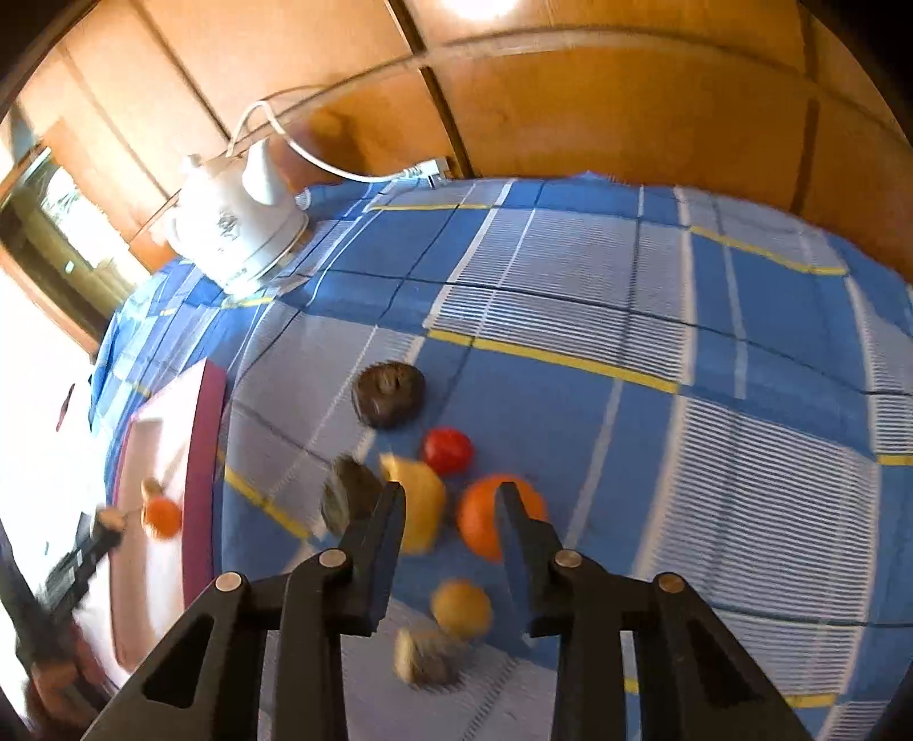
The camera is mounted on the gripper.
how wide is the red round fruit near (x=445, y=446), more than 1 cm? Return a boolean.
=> True
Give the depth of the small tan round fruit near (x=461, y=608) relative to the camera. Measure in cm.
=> 13.4 cm.
